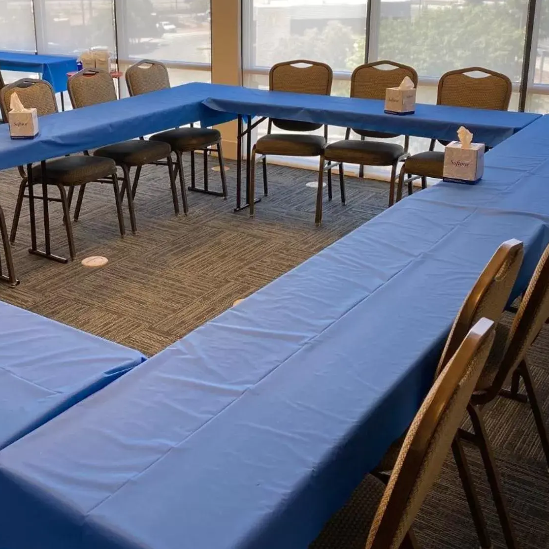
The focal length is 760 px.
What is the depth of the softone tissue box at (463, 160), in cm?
299.6
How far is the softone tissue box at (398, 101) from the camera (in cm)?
427.0
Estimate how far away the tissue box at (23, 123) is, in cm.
394.5
